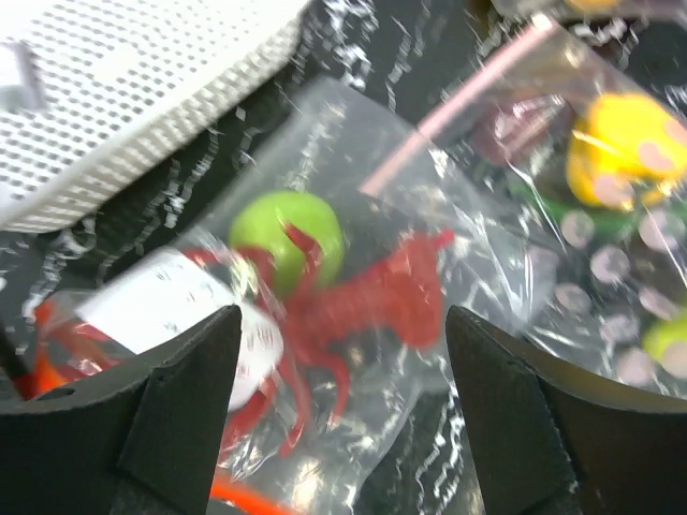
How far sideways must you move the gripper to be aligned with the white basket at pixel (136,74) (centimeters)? 18.1 left
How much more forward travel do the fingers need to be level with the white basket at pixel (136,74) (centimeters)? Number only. 27.8
